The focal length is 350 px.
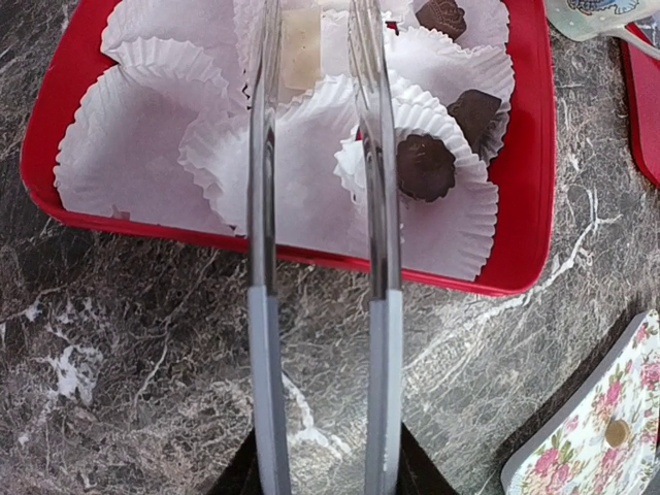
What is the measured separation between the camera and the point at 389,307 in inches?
2.62

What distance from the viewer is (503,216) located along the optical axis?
0.146 metres

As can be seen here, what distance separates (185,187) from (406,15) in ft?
0.460

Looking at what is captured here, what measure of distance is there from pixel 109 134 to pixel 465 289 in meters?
0.139

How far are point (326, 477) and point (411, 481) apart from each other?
123mm

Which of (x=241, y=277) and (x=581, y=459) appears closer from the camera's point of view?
(x=241, y=277)

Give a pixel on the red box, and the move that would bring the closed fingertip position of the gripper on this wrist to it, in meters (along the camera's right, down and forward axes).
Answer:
(531, 155), offset (0.087, -0.094, 0.037)

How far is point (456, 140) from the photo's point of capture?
0.143 metres

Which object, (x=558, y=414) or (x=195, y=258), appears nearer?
(x=195, y=258)

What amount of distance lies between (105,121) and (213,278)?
7.9cm

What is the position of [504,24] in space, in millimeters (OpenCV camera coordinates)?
(99, -121, 147)

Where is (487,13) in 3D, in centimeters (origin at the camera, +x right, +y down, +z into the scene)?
(9.3, -13.1, 15.2)

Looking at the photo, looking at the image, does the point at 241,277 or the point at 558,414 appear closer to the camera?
the point at 241,277

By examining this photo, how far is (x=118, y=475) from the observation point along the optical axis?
134 mm

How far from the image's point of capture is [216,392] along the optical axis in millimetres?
146

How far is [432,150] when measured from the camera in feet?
0.473

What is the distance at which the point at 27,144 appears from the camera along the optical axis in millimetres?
75

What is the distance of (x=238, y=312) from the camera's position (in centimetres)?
14.8
